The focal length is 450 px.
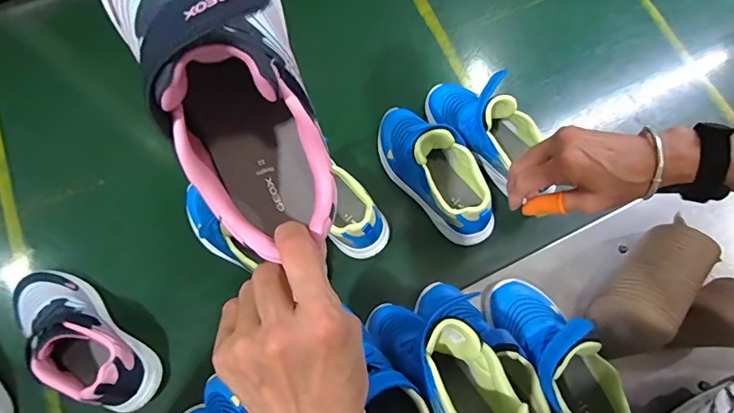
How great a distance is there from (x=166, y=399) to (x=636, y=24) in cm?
89.9

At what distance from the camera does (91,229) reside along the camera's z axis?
0.682 meters

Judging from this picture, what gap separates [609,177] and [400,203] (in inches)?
13.73

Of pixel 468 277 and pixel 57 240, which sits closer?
pixel 468 277

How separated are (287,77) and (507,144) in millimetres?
469

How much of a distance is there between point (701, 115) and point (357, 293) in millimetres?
598

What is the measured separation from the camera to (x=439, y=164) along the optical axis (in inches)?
25.62

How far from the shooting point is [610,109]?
69.2cm

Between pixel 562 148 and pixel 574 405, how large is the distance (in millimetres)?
329

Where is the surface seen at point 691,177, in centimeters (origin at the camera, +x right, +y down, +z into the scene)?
(25.0, -2.2, 32.4)

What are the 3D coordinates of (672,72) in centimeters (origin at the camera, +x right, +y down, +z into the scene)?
(49.8, -21.8, 69.9)

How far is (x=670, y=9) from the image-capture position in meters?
0.736

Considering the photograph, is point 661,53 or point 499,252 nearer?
point 499,252

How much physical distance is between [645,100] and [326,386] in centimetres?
69.4

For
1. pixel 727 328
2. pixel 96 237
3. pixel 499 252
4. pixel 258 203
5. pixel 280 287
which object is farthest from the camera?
pixel 96 237

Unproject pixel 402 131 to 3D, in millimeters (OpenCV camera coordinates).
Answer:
(54, -107, 655)

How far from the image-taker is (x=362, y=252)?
624 mm

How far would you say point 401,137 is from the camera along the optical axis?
2.142 ft

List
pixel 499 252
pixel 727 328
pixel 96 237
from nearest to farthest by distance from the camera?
pixel 727 328 → pixel 499 252 → pixel 96 237

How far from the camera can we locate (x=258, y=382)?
0.228 m

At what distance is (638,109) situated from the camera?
0.681m

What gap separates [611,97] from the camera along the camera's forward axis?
69.1 centimetres

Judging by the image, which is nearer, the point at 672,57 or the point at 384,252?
the point at 384,252
